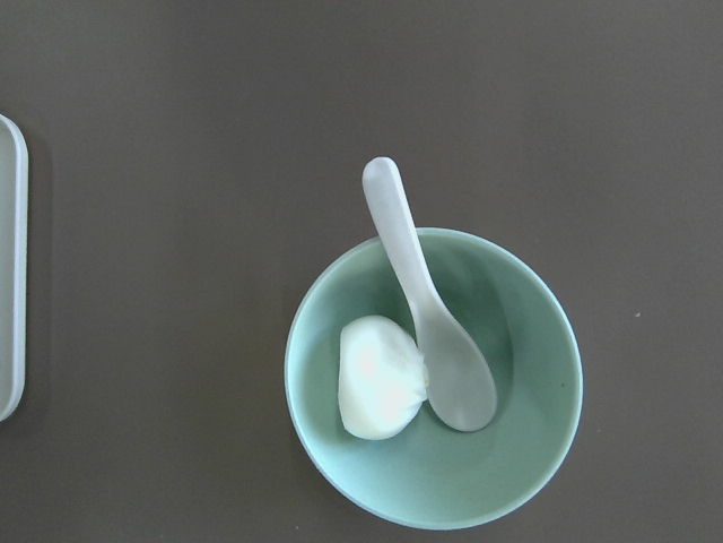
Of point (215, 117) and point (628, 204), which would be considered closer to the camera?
point (628, 204)

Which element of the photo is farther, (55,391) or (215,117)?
(55,391)

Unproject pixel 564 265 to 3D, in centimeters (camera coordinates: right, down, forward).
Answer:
(10.4, -0.2, 27.0)

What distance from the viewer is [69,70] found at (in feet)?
1.163

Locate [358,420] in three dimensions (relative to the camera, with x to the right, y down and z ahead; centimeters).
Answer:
(-0.2, 6.9, 24.1)

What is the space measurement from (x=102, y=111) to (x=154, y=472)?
0.238 m

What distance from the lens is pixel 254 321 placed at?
31.5 centimetres

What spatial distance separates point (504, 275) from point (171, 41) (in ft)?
0.847

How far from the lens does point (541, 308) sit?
224 mm

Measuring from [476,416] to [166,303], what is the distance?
0.201 m

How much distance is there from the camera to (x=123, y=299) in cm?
34.0

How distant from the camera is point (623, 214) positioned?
10.34 inches

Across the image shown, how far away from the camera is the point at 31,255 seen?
1.182 ft

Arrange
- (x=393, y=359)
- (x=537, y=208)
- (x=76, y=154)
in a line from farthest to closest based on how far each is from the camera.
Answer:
(x=76, y=154), (x=537, y=208), (x=393, y=359)

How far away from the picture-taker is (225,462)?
31.9cm

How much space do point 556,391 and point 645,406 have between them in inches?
2.58

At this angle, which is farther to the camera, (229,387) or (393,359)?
(229,387)

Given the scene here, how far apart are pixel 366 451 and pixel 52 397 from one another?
23.1 cm

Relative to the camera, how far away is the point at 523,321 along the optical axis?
0.245 metres

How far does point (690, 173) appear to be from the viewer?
255 mm

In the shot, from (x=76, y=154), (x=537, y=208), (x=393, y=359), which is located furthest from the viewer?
(x=76, y=154)

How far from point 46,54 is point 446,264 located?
317mm

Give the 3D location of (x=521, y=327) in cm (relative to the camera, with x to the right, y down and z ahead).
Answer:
(7.6, 2.8, 25.1)
